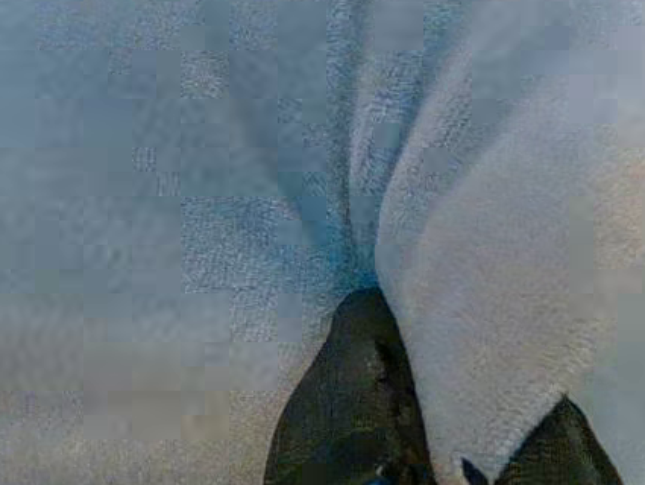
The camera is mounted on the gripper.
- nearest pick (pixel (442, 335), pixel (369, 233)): pixel (442, 335)
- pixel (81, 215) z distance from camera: 9.4 centimetres
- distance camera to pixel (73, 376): 8.9 centimetres
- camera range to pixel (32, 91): 9.2 centimetres
